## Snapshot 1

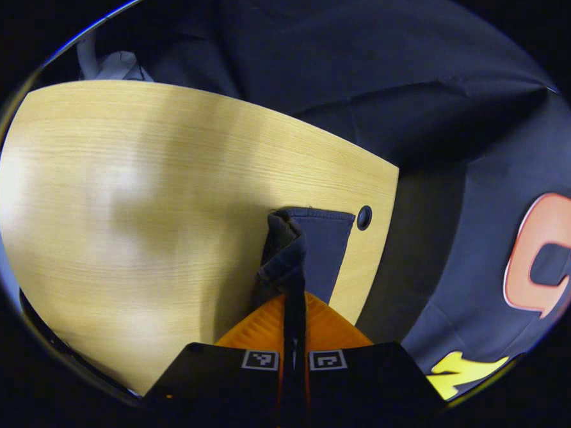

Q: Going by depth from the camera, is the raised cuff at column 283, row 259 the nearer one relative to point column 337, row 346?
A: No
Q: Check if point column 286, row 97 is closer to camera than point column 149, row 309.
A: No
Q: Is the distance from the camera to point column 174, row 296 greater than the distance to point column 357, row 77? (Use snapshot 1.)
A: No
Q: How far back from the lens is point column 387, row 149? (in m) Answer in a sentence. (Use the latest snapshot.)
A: I'd estimate 0.55 meters.
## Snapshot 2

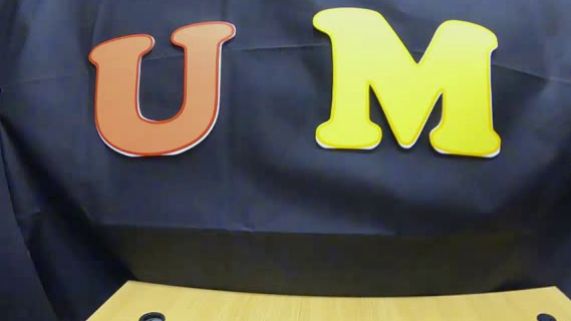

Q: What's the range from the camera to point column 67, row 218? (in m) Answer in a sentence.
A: I'd estimate 0.64 meters.
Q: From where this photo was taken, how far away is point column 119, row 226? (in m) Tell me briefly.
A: Looks like 0.62 meters.
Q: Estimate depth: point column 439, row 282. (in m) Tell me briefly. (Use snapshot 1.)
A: 0.32 meters.
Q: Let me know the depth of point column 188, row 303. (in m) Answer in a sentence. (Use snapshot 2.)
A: Its depth is about 0.60 meters.
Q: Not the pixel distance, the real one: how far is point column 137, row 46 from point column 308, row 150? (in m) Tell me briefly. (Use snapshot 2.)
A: roughly 0.43 meters
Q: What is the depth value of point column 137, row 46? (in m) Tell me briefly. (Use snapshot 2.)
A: About 0.59 meters from the camera.
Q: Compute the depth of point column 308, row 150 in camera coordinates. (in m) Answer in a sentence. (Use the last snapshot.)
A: I'd estimate 0.56 meters.
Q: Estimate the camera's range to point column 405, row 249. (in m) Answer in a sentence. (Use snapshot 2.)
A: Point column 405, row 249 sits about 0.57 meters away.
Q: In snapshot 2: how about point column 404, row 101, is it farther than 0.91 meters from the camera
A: No
